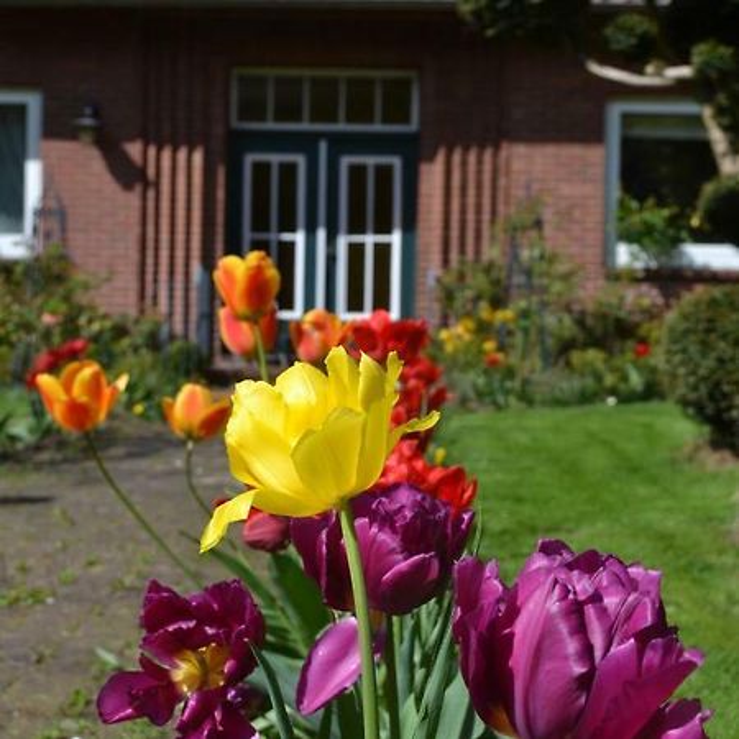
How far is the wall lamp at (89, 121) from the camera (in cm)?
1429.7
